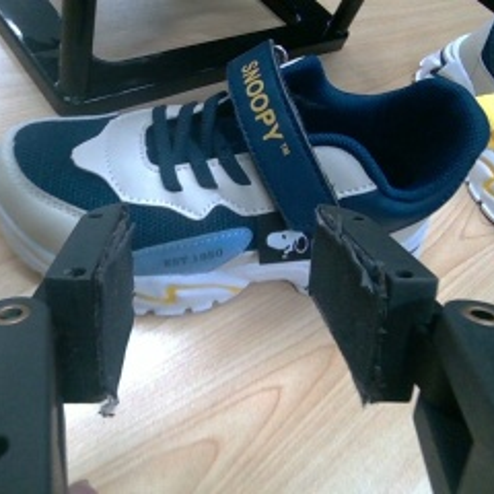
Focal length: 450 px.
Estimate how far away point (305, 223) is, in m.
0.168
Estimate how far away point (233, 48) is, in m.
0.322
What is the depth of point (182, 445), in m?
0.181
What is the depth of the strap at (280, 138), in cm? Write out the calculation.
True span ≈ 2.0 cm
Edge pixels: (251, 151), (303, 130)
Span in the image = sqrt((303 - 251)^2 + (151 - 130)^2) = 56 px
Distance from the camera = focal length * true span / span in the image = 450 * 2.0 / 56 = 16.1 cm
